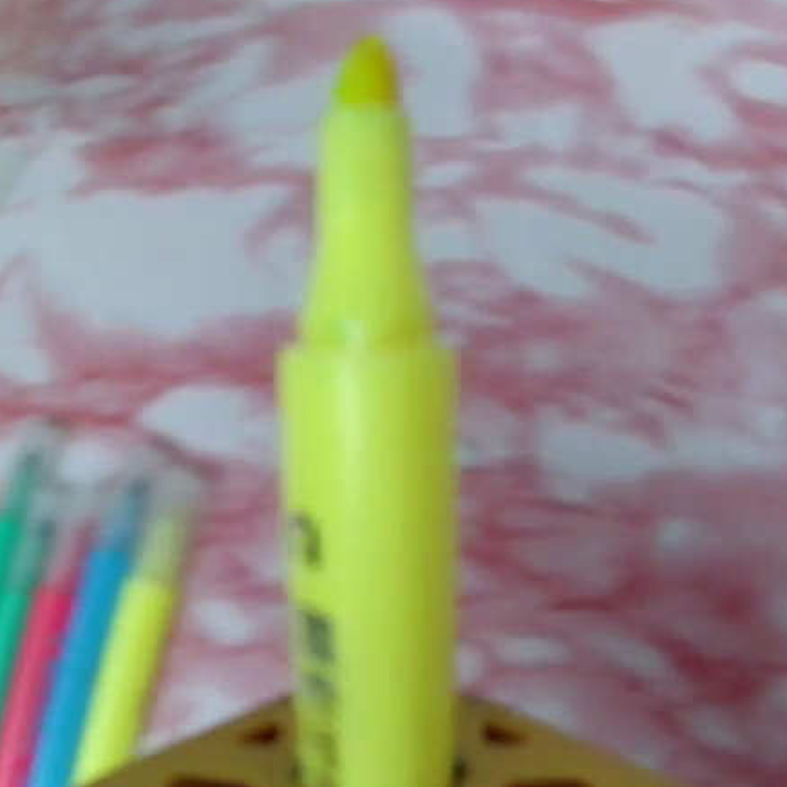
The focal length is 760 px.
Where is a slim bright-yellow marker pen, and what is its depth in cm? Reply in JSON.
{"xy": [369, 375], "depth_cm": 5.8}
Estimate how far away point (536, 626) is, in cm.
19.9
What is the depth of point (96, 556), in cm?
21.9
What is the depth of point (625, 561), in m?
0.201
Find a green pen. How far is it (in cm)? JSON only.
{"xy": [37, 455], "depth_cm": 24.7}
